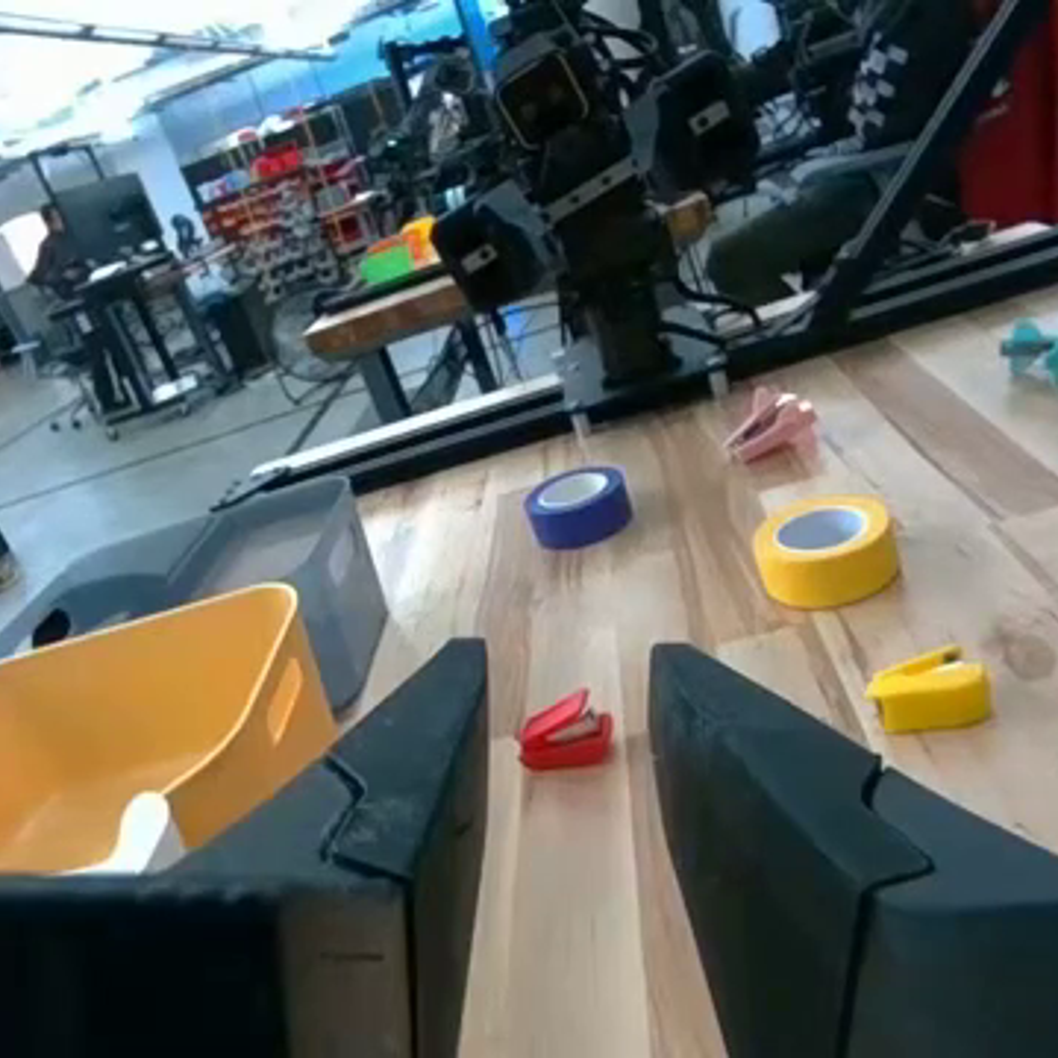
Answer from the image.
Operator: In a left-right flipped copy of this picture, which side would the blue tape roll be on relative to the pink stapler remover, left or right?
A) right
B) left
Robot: A
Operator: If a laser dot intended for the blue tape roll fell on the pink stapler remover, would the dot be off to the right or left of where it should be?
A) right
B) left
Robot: A
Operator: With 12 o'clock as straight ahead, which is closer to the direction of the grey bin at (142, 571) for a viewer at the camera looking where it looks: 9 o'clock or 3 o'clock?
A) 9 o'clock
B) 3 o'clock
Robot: A
